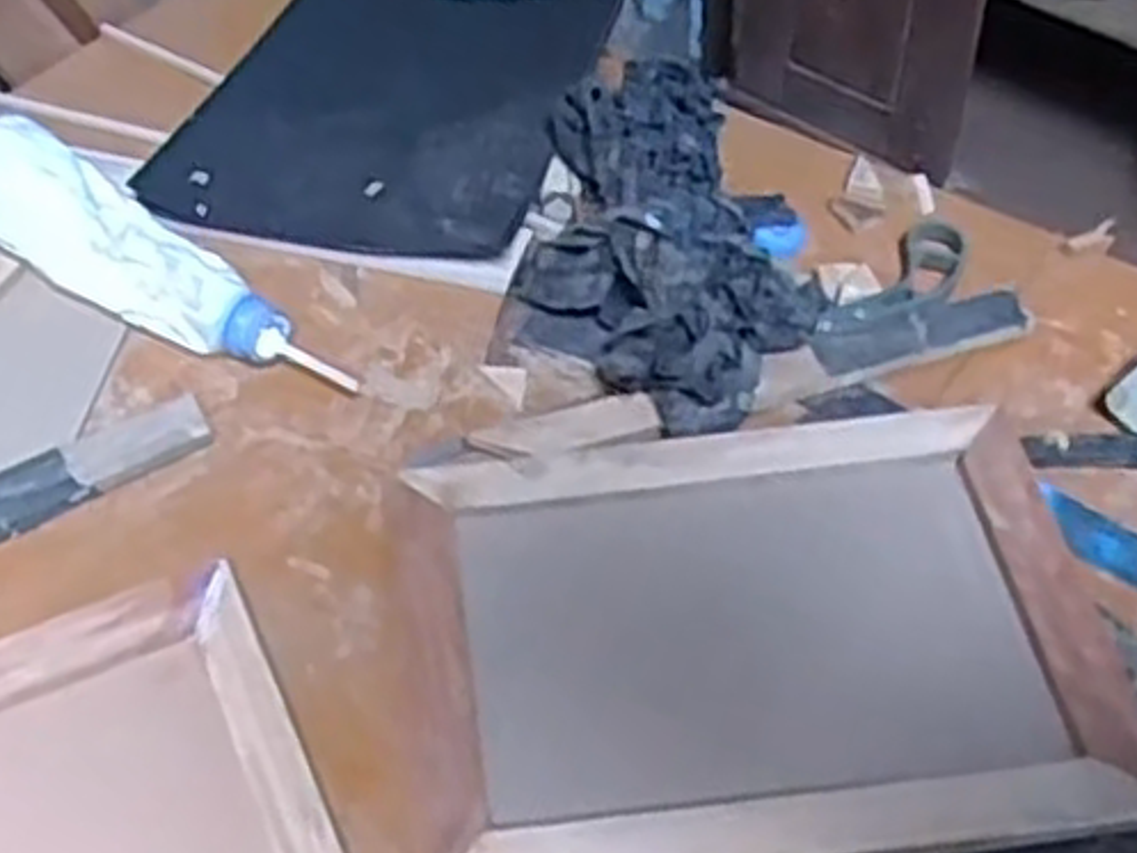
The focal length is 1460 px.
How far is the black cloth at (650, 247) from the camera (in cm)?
77.7
